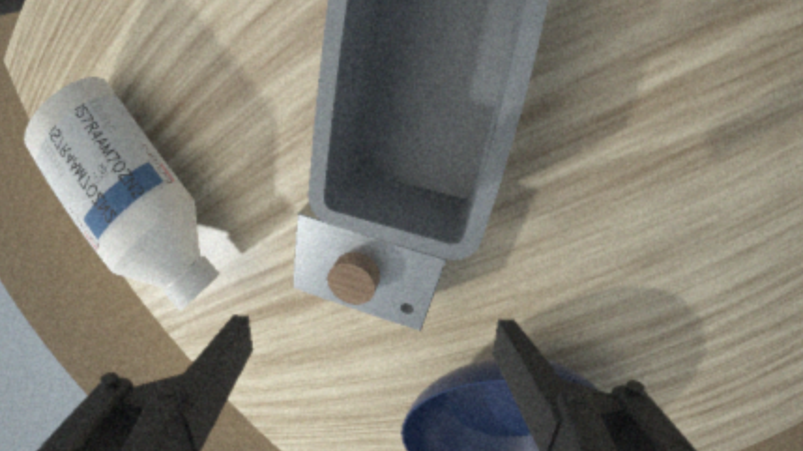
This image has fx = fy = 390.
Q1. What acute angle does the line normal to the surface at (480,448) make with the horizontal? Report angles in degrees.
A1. 43

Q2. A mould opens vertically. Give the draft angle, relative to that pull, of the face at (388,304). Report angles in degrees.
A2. 90

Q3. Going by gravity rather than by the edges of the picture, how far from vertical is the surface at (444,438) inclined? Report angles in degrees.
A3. 38

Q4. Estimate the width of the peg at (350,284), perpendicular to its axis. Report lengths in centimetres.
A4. 2.0

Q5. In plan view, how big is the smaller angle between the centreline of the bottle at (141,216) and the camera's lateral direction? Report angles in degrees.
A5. 53

